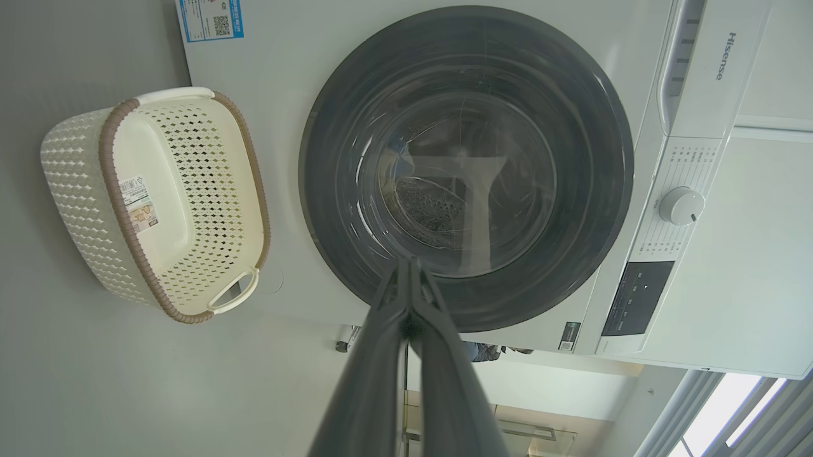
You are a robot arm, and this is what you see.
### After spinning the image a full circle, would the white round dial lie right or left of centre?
right

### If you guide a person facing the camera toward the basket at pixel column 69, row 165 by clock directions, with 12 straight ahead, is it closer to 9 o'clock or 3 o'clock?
3 o'clock

